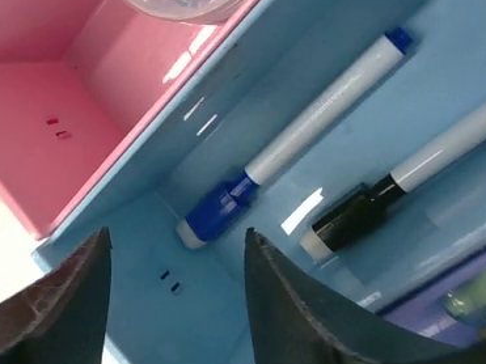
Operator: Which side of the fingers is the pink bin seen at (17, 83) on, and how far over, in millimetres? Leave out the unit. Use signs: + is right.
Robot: -62
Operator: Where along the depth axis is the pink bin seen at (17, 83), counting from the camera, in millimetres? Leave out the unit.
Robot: 199
